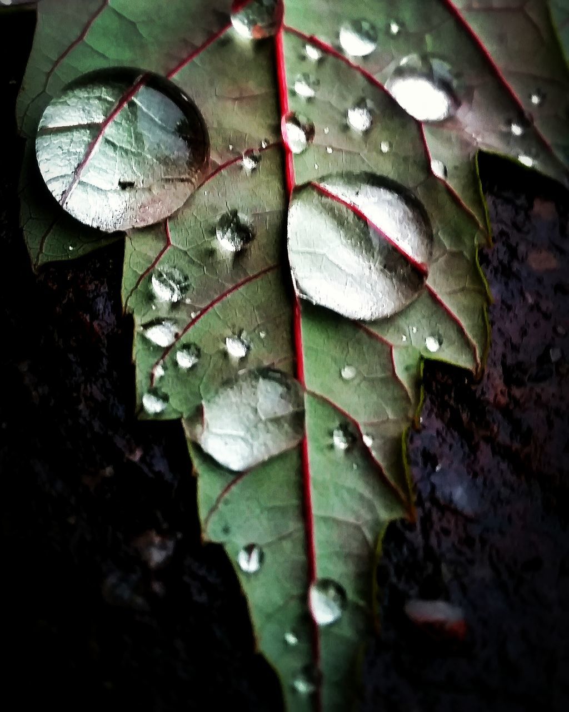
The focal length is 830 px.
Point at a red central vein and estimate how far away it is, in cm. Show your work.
Pixel: (299, 374)
Edge pixels: (279, 30), (319, 708)
Size in pixels = √((319 - 279)² + (708 - 30)²) = 679 px
True size ≈ 2.9 cm
Depth = focal length × true size / size in pixels = 830 × 2.9 / 679 = 3.5 cm
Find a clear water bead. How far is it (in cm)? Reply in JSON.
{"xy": [122, 149], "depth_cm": 3.6}
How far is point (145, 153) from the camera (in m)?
0.036
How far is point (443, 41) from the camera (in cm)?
3.7
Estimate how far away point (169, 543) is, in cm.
3.5
